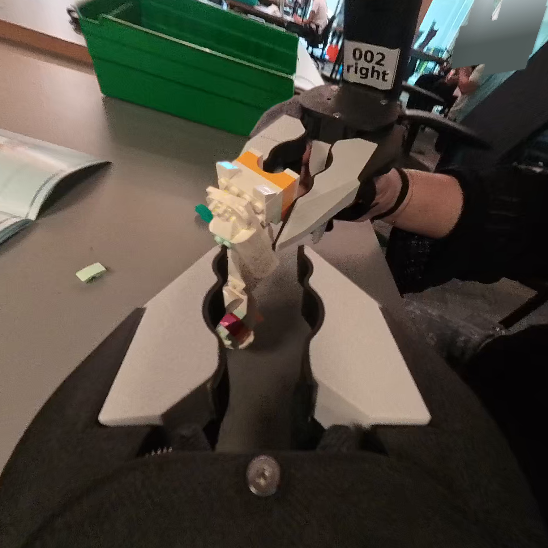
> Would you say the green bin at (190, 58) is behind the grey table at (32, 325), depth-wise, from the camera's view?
Yes
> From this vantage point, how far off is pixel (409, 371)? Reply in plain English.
Maybe 7.4 cm.
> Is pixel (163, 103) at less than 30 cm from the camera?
No
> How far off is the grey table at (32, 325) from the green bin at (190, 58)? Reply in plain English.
Around 37.8 cm, point to point.
